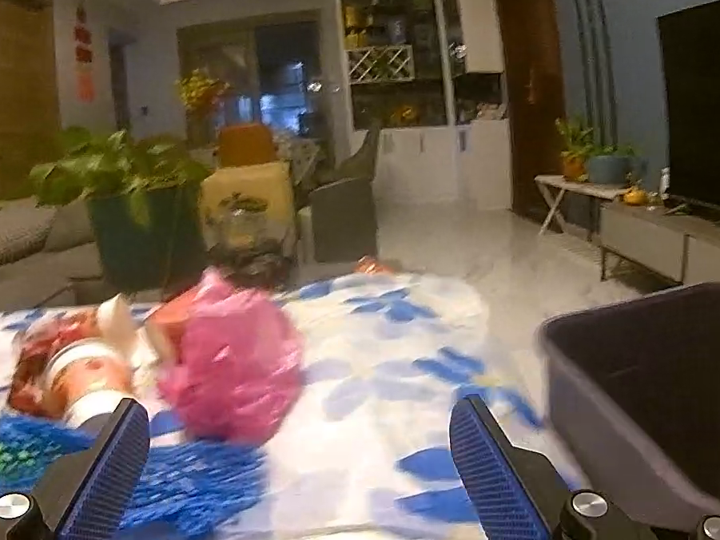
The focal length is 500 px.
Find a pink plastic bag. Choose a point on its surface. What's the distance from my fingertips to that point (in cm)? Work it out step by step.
Where the fingertips would meet: at (300, 422), depth ~ 12.9 cm
Pink plastic bag: at (235, 382), depth ~ 30.2 cm
Forward = object depth - fingertip depth = 30.2 - 12.9 = 17.3 cm
Right of the fingertips ~ -3.9 cm
Down from the fingertips ~ 2.3 cm
Distance = sqrt(forward**2 + right**2 + down**2) = sqrt(17.3**2 + (-3.9)**2 + 2.3**2) = 17.9 cm
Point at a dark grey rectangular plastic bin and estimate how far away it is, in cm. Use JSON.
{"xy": [701, 400], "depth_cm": 32.3}
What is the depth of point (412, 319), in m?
0.45
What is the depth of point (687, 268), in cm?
140.1
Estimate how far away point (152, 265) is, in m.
0.71
